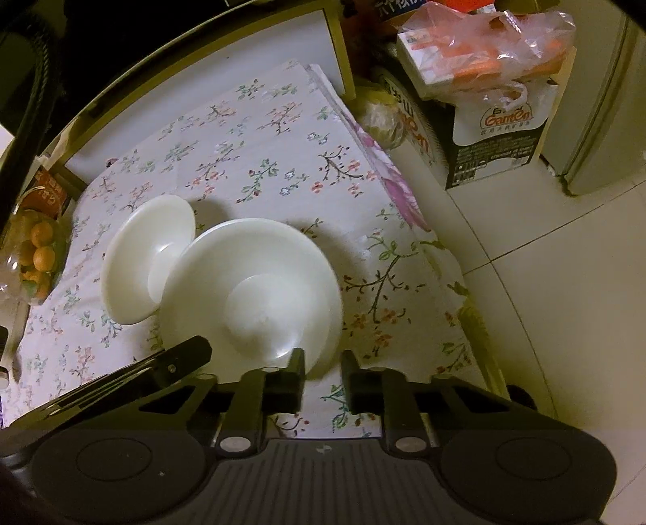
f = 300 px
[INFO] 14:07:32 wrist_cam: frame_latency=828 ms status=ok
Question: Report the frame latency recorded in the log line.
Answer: The recorded frame latency is 828 ms.

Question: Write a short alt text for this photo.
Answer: A black robotic gripper hovers near two white bowls on a floral tablecloth.

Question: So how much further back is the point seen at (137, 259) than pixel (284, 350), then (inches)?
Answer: Roughly 2.6 inches

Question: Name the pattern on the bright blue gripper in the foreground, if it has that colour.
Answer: The gripper is black, not blue.

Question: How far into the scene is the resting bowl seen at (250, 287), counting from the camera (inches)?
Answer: Roughly 7.3 inches

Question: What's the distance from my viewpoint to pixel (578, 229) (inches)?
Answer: Roughly 18.4 inches

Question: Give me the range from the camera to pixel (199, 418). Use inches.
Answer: Roughly 2.5 inches

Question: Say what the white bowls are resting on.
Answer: A floral tablecloth

